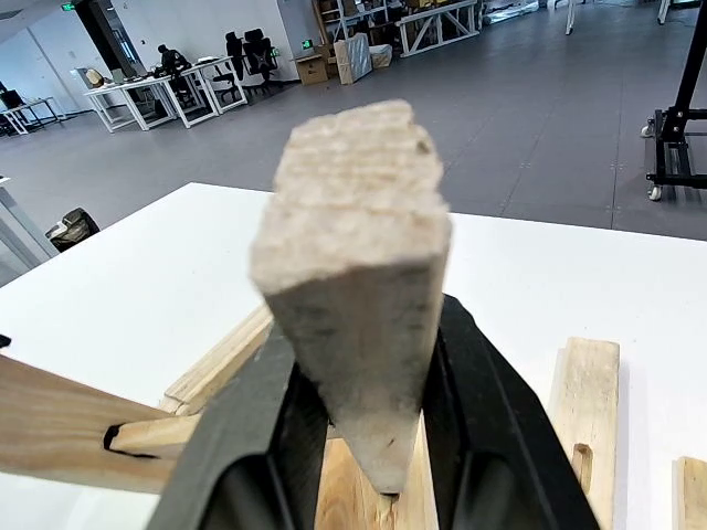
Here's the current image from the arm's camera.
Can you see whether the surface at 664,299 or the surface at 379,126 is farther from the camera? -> The surface at 664,299 is deeper.
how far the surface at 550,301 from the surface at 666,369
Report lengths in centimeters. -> Roughly 9.4 cm in a straight line.
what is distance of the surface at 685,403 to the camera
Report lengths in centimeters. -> Maybe 21.7 cm.
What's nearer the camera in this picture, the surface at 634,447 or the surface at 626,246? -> The nearer one is the surface at 634,447.
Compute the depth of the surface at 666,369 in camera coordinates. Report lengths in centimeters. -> Somewhere near 23.7 cm.
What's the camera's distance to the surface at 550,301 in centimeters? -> About 30.6 cm from the camera.
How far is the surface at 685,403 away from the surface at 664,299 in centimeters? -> It comes to 9.7 cm.
